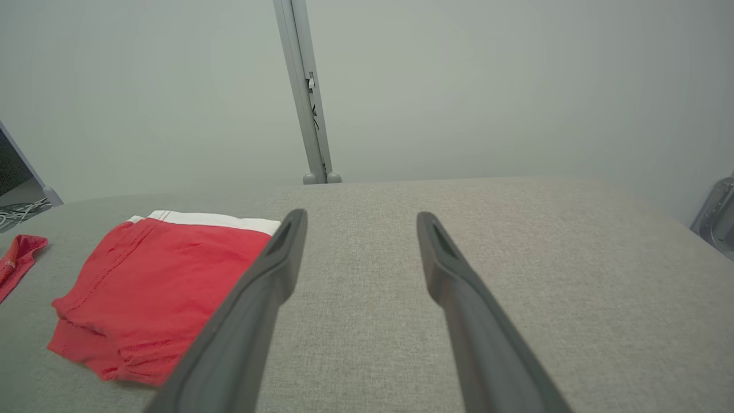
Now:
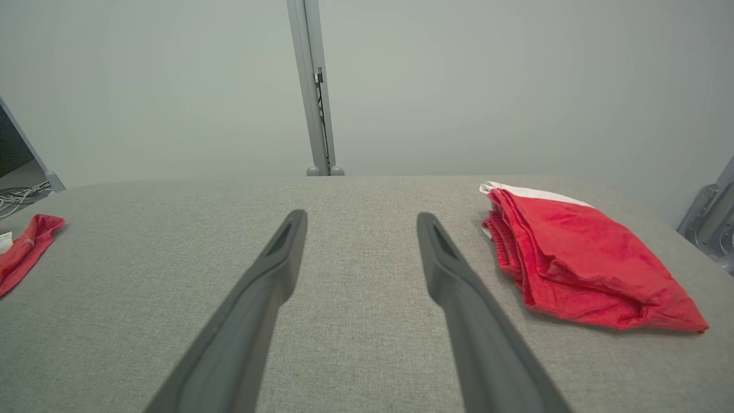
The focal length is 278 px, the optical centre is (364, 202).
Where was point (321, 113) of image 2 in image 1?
[314, 120]
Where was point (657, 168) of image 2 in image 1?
[666, 163]
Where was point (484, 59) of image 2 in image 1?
[480, 57]
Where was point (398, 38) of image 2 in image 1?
[389, 39]
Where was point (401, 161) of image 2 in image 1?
[399, 165]
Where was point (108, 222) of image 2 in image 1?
[91, 241]
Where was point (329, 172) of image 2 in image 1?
[326, 179]
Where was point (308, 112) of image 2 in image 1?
[302, 119]
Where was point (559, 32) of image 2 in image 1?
[557, 26]
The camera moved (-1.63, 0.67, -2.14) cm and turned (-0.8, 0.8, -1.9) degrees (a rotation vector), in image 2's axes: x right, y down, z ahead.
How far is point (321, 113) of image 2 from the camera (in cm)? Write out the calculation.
In image 1: (314, 120)
Lens distortion: small
Corrected for the turn = (314, 120) rotated by (0.8, -0.8, 1.9) degrees = (313, 114)
Parallax in x = 313 - 321 = -8 px, too small to triangulate
Depth ≈ 71.0 cm
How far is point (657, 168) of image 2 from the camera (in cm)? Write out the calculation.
In image 1: (666, 163)
Lens distortion: too large to triangulate
Depth ≈ 66.8 cm
